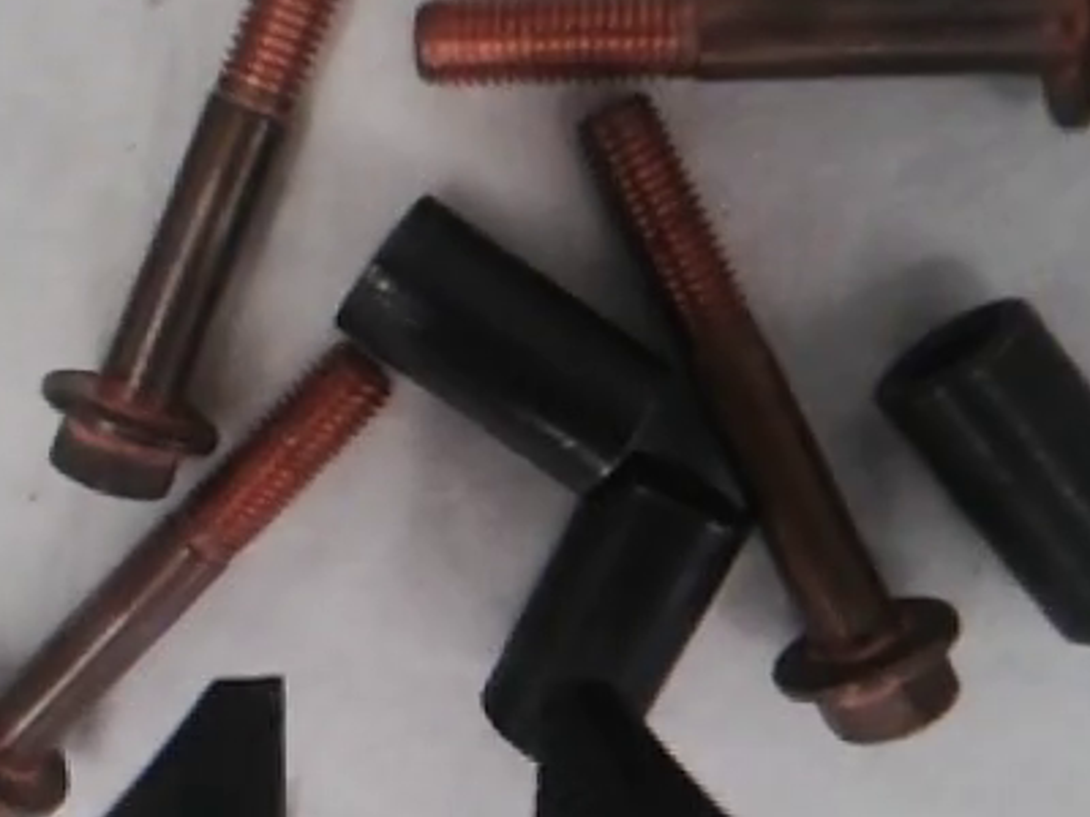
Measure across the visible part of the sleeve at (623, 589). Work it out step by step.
True size ≈ 3.4 cm
Endpoints: (528, 756), (691, 472)
Apparent size = √((691 − 528)² + (756 − 472)²) = 327 px
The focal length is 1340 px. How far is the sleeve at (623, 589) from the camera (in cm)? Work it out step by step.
Distance = focal length × true size / apparent size = 1340 × 3.4 / 327 = 13.9 cm
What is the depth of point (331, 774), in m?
0.15
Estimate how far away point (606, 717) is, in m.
0.11
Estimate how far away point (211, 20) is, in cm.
14.6
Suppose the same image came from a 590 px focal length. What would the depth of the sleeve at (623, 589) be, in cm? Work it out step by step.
Distance = focal length × true size / apparent size = 590 × 3.4 / 327 = 6.1 cm
